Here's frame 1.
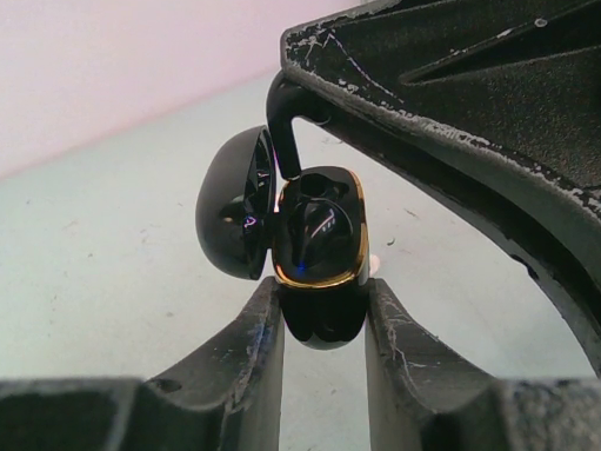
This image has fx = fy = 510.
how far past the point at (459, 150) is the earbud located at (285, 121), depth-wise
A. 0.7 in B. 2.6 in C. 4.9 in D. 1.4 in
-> D
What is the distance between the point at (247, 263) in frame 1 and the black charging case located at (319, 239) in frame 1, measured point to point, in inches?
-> 0.7 in.
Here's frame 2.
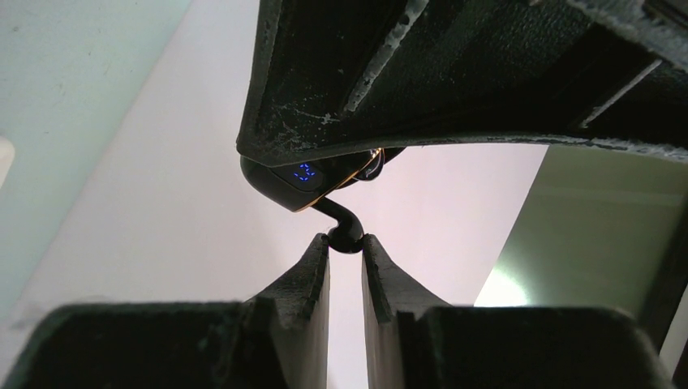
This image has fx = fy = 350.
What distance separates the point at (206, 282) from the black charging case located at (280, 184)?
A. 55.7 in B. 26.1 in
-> B
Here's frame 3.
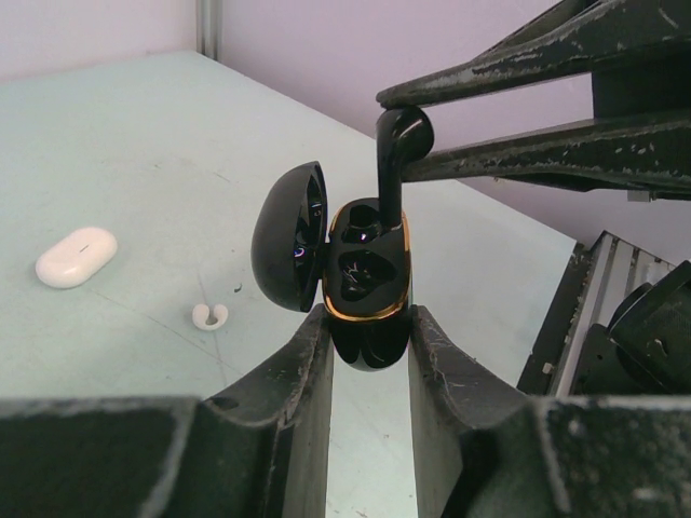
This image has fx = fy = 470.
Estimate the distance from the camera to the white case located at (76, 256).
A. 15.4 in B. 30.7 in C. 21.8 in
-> A
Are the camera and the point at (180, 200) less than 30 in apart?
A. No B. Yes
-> B
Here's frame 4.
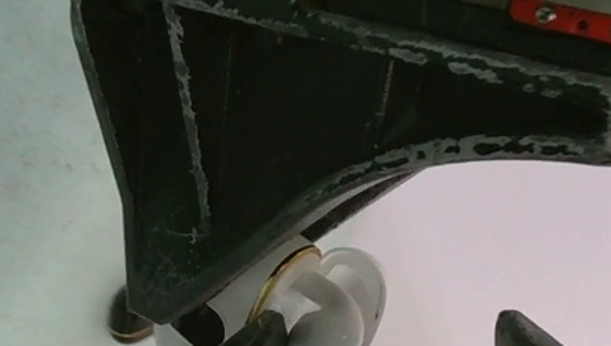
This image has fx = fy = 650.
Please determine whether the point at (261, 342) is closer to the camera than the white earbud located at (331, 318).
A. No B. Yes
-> B
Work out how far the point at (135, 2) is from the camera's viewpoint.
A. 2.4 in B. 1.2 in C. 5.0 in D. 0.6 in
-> C
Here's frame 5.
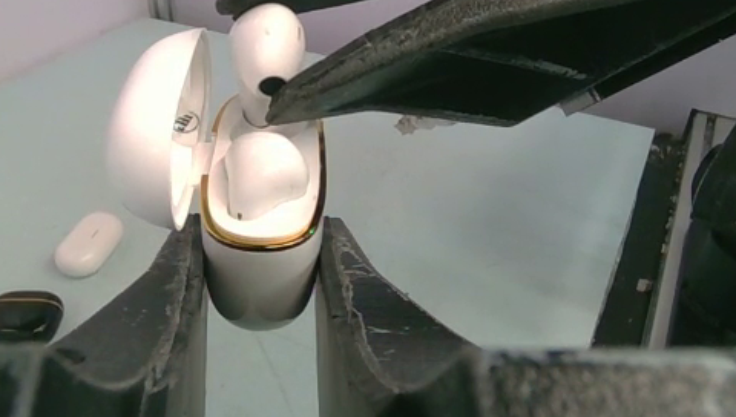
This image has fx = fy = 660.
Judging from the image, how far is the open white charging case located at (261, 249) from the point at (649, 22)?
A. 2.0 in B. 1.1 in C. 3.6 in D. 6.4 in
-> C
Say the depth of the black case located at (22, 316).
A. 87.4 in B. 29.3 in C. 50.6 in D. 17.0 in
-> D
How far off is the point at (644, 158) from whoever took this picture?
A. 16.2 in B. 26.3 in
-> B
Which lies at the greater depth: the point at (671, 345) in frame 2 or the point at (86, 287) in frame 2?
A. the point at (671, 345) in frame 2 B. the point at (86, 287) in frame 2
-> A
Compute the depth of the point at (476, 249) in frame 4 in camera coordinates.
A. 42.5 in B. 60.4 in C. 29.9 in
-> C
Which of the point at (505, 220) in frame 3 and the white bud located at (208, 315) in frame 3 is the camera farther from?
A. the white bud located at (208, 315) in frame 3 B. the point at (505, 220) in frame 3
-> B
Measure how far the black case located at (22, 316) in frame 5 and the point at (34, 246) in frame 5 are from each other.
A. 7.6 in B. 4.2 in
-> B
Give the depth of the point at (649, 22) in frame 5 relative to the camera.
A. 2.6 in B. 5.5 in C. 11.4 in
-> B
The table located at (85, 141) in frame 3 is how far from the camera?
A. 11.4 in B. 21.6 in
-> B
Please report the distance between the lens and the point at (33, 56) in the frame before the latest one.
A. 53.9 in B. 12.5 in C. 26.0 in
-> B
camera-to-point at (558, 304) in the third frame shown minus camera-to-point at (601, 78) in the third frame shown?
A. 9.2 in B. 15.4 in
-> B
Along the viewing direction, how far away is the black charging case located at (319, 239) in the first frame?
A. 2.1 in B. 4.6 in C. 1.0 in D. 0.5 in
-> B
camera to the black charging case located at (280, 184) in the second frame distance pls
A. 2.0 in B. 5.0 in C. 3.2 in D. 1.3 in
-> B
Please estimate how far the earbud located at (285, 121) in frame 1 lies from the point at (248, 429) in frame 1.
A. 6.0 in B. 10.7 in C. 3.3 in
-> C
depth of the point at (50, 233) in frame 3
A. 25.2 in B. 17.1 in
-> B
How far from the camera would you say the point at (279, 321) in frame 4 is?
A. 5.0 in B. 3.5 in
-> A
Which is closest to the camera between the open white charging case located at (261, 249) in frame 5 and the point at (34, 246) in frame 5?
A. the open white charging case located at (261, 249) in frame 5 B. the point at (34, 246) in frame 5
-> A
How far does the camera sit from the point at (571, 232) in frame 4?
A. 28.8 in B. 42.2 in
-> A
